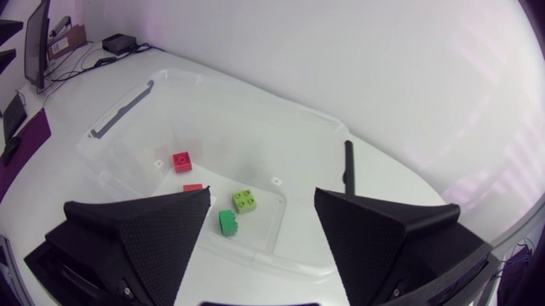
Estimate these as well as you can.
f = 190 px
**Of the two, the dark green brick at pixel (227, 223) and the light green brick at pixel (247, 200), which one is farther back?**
The light green brick

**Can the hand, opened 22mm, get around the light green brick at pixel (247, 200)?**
No

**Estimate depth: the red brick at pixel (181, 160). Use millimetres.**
About 339mm

